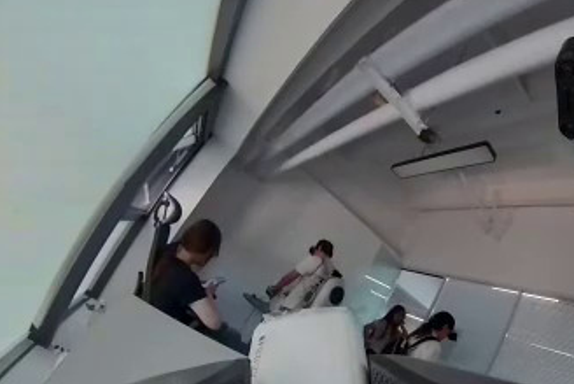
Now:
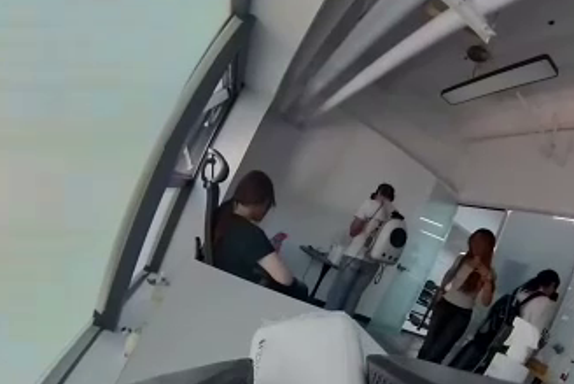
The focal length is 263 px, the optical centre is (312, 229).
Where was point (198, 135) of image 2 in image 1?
[160, 175]
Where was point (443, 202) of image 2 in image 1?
[387, 265]
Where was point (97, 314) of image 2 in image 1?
[33, 328]
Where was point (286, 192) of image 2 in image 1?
[234, 240]
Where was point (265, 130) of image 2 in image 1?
[224, 180]
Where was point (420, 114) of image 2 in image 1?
[374, 182]
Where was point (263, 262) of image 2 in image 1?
[194, 306]
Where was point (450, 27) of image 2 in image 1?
[390, 117]
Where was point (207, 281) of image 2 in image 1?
[141, 315]
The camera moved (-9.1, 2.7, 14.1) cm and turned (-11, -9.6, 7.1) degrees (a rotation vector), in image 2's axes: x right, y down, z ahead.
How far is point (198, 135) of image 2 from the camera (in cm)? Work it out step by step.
In image 1: (160, 175)
Lens distortion: too large to triangulate
Depth ~ 187.3 cm
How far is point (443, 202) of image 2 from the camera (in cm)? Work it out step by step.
In image 1: (387, 265)
Lens distortion: too large to triangulate
Depth ~ 389.1 cm
